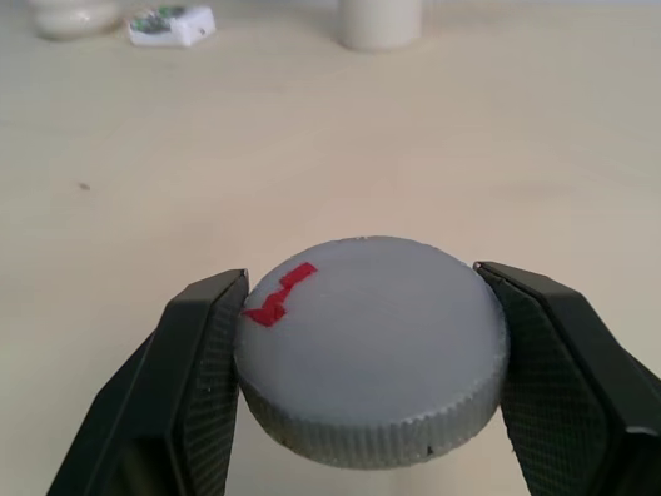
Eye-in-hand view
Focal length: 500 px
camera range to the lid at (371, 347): 8 cm.
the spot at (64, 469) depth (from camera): 6 cm.
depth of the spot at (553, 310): 7 cm.
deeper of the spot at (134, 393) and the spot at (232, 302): The spot at (232, 302).
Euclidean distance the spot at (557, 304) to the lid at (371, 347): 3 cm.
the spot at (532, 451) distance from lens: 7 cm.
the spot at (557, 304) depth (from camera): 7 cm.
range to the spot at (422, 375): 7 cm.
